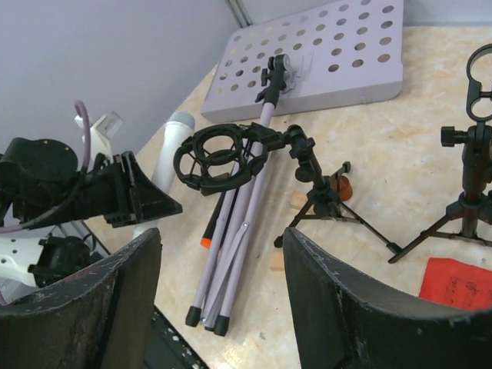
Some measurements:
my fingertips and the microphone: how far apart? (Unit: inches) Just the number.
15.2

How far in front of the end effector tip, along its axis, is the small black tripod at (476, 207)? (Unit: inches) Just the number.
4.3

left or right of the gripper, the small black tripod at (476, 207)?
right

